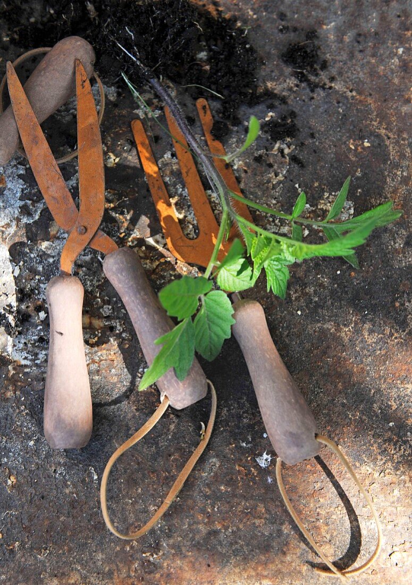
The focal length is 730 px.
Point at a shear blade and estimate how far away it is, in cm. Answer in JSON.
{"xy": [86, 172], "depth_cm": 54.3}
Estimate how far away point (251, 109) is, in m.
0.582
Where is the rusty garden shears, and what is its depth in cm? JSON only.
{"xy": [71, 291], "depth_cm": 53.1}
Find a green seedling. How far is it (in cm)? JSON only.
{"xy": [242, 258], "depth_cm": 52.4}
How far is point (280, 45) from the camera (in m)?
0.588
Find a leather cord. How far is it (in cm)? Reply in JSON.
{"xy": [178, 479], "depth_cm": 54.2}
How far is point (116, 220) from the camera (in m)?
0.572
